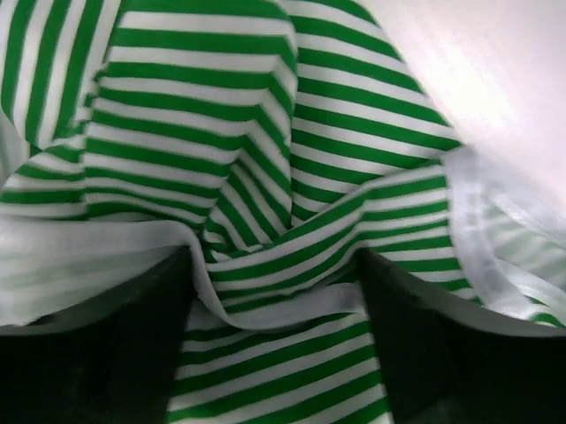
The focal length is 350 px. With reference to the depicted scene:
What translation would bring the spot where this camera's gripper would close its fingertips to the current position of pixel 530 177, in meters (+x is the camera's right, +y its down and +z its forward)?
(0.111, -0.036, 0.002)

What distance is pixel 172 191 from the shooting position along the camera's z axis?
0.119 metres

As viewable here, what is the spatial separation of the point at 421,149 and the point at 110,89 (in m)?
0.114

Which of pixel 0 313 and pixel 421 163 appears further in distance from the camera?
pixel 421 163

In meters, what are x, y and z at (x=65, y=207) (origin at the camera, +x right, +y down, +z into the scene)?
(-0.075, -0.003, 0.118)

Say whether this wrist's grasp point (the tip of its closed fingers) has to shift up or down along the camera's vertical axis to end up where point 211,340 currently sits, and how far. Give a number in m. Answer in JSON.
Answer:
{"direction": "down", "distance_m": 0.029}

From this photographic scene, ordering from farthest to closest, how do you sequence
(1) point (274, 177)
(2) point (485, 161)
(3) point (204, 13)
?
(2) point (485, 161) > (1) point (274, 177) > (3) point (204, 13)

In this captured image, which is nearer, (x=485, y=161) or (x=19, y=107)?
(x=19, y=107)

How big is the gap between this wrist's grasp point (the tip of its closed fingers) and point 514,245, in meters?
0.103

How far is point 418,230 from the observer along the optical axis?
0.142 m

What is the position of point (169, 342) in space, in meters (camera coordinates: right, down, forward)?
(-0.039, 0.043, 0.115)

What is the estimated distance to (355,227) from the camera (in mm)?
135

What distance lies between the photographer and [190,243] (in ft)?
0.407

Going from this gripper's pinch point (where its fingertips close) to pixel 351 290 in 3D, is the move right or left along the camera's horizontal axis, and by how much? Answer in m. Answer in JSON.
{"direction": "right", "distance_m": 0.029}

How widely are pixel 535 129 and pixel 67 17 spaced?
18.6 cm

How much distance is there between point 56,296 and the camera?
11.4 centimetres

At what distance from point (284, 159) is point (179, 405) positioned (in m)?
0.097

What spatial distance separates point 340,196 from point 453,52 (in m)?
0.073

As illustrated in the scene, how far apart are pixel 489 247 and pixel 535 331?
0.093 m

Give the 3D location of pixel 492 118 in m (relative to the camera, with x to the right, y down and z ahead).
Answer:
(0.087, -0.041, 0.143)

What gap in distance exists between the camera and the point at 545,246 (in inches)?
5.97

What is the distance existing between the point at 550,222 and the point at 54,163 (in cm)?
20.1

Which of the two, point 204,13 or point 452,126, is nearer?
point 204,13

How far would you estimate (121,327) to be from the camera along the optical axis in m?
0.081

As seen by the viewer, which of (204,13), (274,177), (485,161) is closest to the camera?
(204,13)

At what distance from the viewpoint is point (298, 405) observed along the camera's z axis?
0.128 meters

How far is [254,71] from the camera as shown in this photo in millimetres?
109
